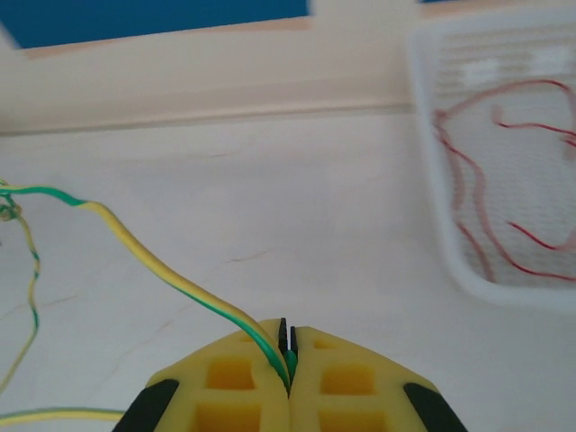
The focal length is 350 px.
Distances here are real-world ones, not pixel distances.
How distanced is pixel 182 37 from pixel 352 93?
242 mm

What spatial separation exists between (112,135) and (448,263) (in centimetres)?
52.1

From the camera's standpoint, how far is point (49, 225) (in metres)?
0.464

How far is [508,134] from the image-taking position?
41.9cm

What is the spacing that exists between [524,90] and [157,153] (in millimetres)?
499

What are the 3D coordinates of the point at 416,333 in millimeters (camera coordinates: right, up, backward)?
(118, -107, -320)

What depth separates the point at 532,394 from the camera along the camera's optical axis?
0.280 m

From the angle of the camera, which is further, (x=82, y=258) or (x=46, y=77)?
(x=46, y=77)

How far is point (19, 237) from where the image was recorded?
461mm

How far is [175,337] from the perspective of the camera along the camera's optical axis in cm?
35.2

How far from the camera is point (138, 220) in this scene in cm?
44.7

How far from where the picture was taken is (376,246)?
376 mm

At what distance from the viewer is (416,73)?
1.228 feet

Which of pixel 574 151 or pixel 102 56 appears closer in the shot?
pixel 574 151

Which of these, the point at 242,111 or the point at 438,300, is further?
the point at 242,111

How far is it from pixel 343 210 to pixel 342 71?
0.669ft

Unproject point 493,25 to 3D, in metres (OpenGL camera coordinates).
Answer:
(0.238, 0.218, -0.401)
